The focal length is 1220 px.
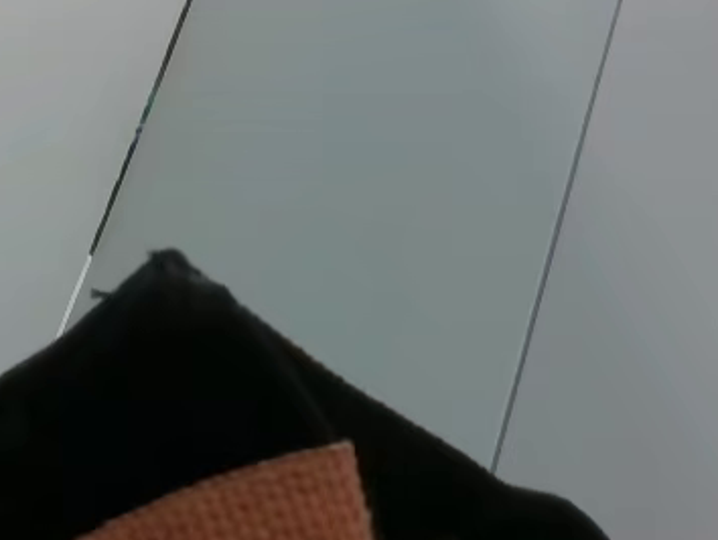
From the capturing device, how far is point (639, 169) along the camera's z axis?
72.6 centimetres

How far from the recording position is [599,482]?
0.650 m

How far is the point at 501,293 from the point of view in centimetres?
74.1

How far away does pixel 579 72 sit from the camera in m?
0.784

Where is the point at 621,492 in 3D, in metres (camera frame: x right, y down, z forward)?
(0.137, 0.116, 0.642)

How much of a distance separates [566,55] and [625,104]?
0.063 m

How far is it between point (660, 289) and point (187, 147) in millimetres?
420

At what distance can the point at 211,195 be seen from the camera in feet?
3.015

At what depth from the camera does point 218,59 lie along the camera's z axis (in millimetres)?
983

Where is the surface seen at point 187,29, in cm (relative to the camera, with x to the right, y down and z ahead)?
(-14.2, -19.9, 102.2)

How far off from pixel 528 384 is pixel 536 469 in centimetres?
5.2

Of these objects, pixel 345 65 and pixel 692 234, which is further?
pixel 345 65

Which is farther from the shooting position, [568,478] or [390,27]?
[390,27]

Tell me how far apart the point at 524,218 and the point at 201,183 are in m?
0.284

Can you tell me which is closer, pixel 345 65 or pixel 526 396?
pixel 526 396

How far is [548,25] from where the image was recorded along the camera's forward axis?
0.815 m

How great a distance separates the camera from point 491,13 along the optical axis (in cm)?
84.8

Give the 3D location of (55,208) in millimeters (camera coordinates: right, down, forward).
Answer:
(-230, -47, 929)

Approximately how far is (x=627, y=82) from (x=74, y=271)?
44.1cm

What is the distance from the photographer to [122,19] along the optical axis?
0.961m

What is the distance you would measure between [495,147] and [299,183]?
6.11 inches
